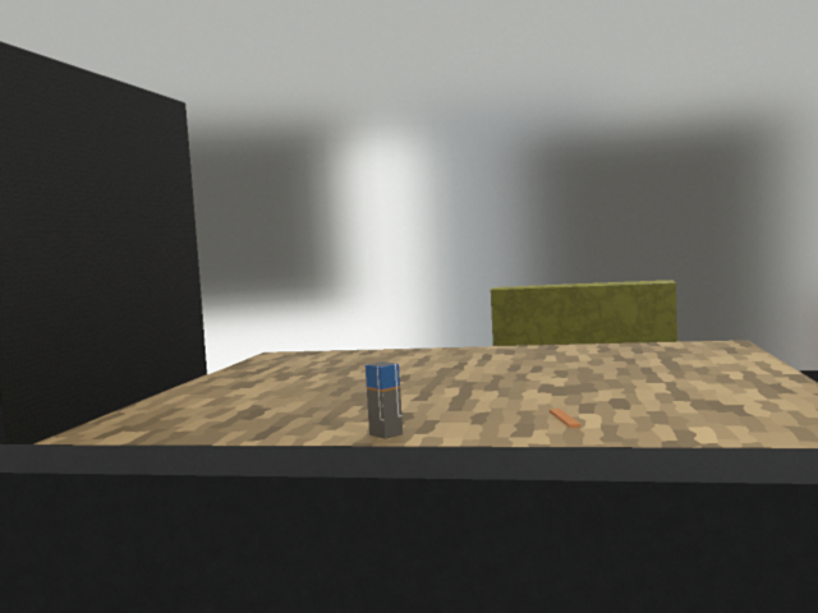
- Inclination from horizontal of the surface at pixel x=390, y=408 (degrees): 90 degrees
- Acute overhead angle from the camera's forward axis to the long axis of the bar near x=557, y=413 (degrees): 6 degrees
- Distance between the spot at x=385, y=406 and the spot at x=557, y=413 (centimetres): 19.0 centimetres
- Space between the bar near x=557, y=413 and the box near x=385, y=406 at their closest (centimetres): 16.4 centimetres
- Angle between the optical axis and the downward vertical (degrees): 85 degrees
